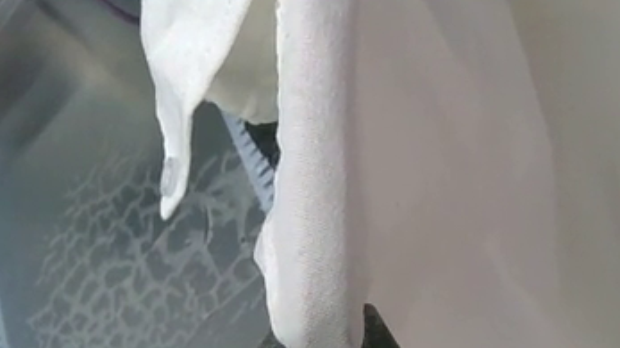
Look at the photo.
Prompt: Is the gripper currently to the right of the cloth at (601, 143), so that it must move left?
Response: No

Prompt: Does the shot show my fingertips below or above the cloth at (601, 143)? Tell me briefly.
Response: In the shot, the fingertips are below the cloth at (601, 143).

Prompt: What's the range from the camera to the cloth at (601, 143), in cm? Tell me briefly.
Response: The depth is 36.6 cm.

